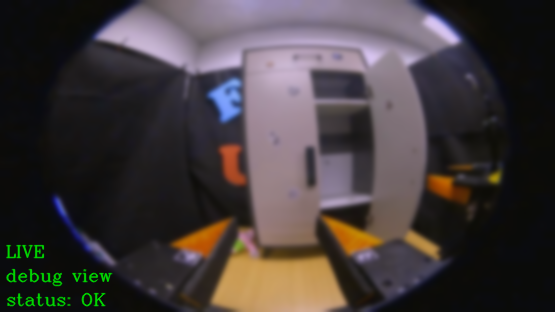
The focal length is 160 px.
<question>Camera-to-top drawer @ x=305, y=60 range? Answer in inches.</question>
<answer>19.2 inches</answer>
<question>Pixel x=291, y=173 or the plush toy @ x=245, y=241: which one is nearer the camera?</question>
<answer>pixel x=291, y=173</answer>
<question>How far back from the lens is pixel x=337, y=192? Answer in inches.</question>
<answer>31.6 inches</answer>
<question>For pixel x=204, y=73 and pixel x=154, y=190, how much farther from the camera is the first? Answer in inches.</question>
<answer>14.2 inches</answer>
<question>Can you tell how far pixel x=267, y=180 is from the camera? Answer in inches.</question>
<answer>20.3 inches</answer>
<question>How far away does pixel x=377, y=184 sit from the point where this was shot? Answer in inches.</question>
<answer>19.0 inches</answer>
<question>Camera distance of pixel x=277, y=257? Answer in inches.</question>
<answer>23.9 inches</answer>
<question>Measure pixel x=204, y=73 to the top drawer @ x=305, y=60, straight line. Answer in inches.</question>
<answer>37.3 inches</answer>
